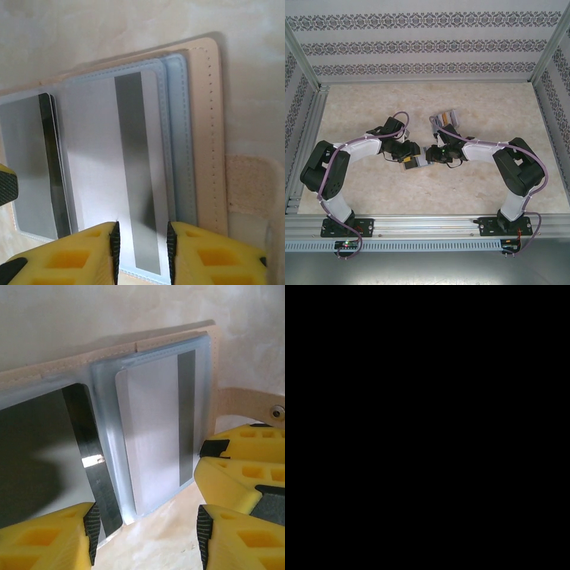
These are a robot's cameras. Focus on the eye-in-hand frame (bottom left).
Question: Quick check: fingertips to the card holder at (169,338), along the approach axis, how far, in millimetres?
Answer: The card holder at (169,338) is 57 millimetres ahead.

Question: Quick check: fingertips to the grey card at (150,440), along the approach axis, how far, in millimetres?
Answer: The grey card at (150,440) is 42 millimetres ahead.

